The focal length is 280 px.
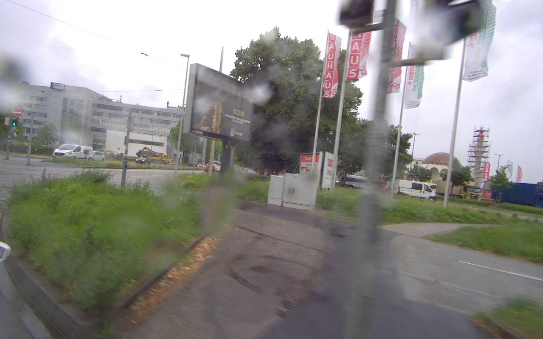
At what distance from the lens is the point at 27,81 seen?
21.5 meters

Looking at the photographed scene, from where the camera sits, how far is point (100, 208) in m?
6.17

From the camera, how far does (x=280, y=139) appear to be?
43994mm

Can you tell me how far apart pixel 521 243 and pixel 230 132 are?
36.3ft

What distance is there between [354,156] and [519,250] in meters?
26.6

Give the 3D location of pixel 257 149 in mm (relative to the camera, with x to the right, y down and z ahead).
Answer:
(-2709, -4558, 48687)

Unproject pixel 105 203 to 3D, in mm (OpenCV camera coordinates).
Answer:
(-3804, 582, 6362)

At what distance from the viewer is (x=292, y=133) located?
40839mm

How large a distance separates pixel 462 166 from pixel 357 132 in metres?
25.4

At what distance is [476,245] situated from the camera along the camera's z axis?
292 inches

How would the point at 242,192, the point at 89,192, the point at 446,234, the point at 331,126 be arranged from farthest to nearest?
the point at 331,126 → the point at 242,192 → the point at 446,234 → the point at 89,192

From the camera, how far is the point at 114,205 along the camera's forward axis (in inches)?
257

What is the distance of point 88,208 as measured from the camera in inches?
233

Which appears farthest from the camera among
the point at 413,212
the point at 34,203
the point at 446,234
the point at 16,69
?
the point at 16,69

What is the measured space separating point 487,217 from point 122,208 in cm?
1587

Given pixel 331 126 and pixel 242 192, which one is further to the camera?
pixel 331 126

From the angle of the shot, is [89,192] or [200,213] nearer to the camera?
[200,213]

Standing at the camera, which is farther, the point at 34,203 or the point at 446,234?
the point at 446,234

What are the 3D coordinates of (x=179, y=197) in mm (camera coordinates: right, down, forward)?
(-2307, 485, 6891)

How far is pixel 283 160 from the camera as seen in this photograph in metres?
43.2

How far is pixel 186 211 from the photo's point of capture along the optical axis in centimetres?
645

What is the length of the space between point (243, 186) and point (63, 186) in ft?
25.7

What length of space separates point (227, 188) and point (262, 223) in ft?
20.4
